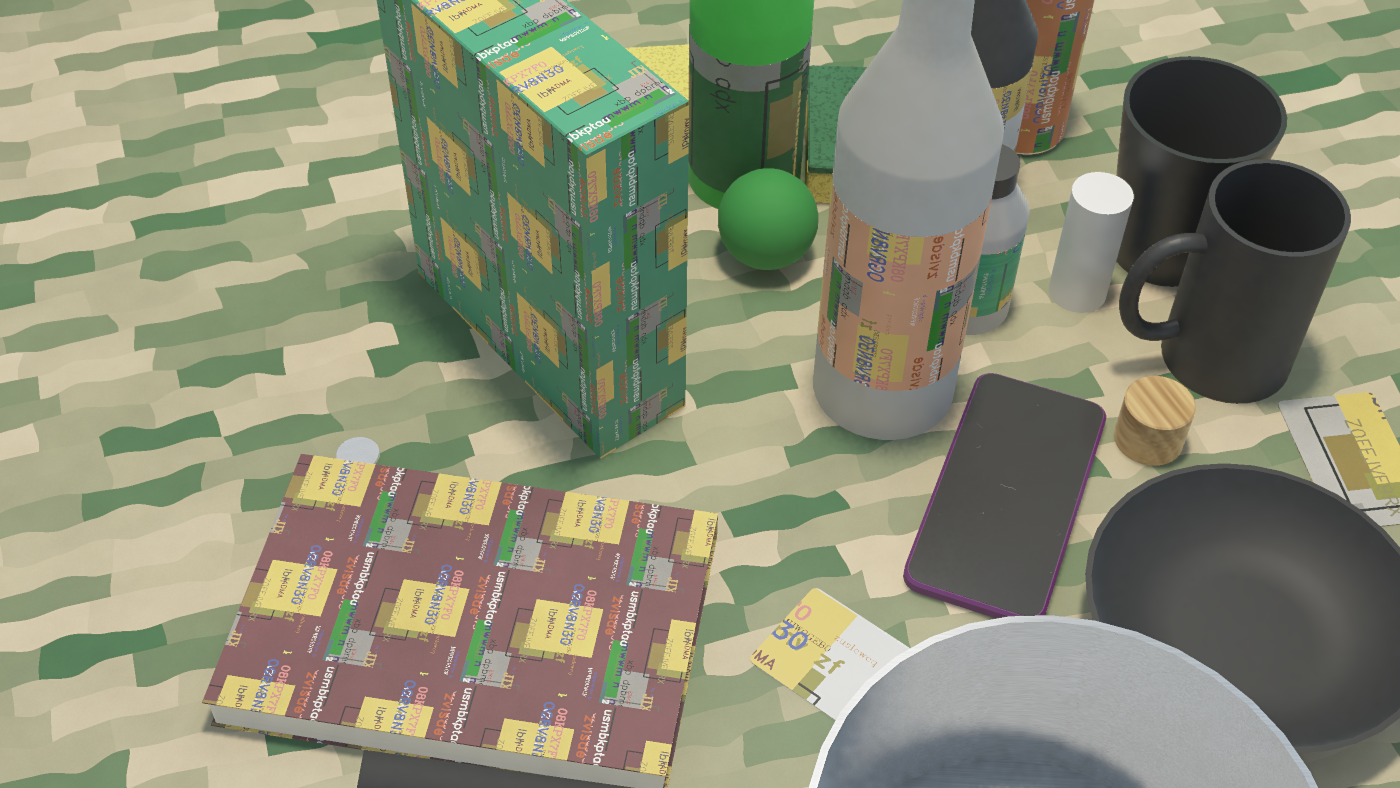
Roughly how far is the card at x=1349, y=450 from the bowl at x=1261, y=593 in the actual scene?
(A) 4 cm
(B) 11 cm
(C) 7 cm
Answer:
(B)
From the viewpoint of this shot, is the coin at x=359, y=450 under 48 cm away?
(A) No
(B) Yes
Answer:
(A)
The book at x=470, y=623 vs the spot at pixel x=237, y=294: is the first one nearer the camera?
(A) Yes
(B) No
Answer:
(A)
